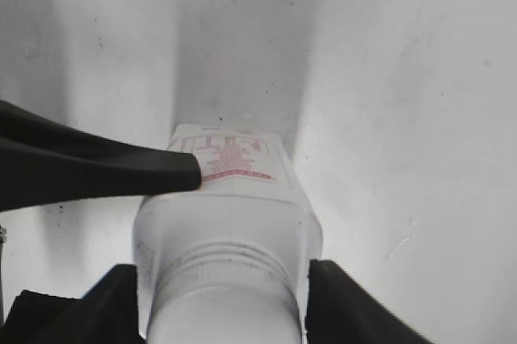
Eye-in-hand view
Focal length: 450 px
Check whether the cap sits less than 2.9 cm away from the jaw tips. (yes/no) yes
